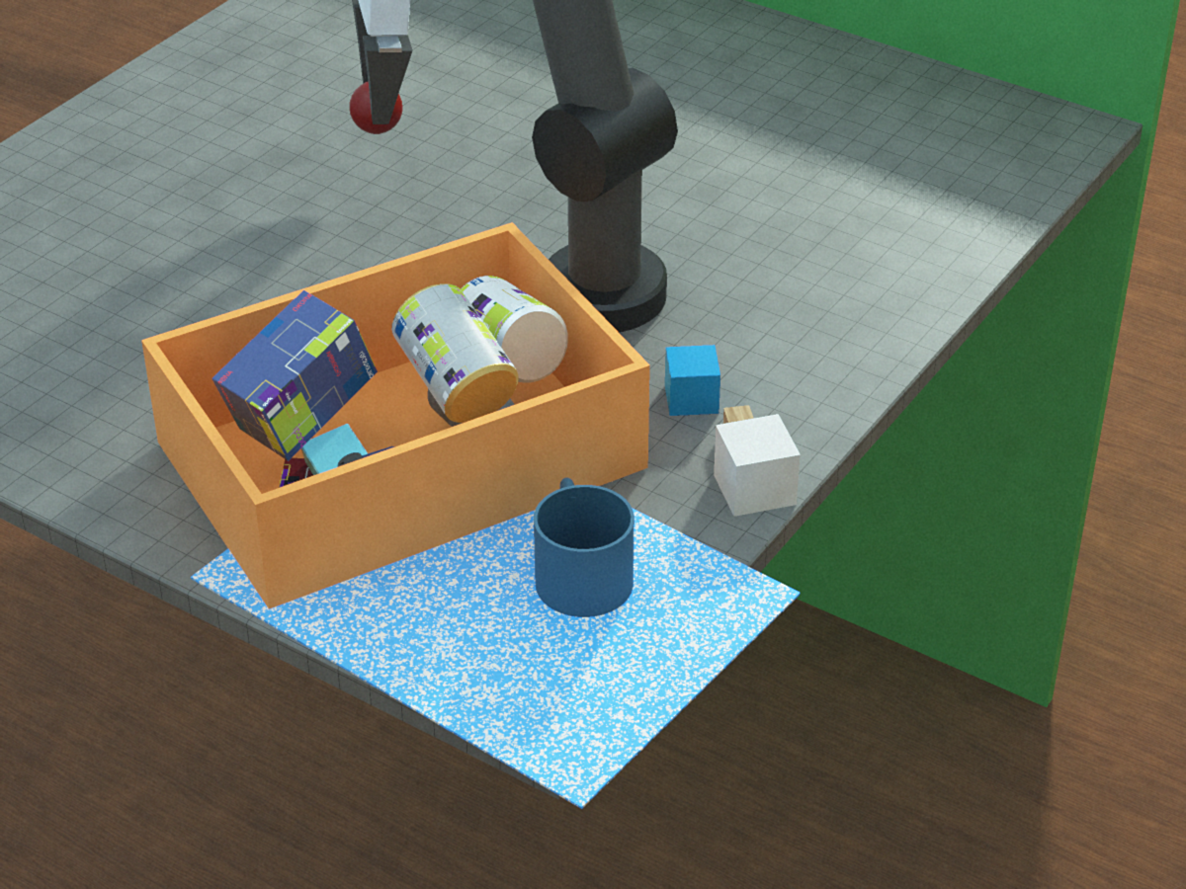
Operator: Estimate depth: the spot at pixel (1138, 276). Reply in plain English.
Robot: It's roughly 3.96 m from the lens.
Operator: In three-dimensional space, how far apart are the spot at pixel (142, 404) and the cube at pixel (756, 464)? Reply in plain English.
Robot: Approximately 0.60 m.
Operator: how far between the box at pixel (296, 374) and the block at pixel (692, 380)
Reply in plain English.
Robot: approx 0.38 m
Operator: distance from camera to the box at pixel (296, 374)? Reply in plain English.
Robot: Estimated at 1.99 m.
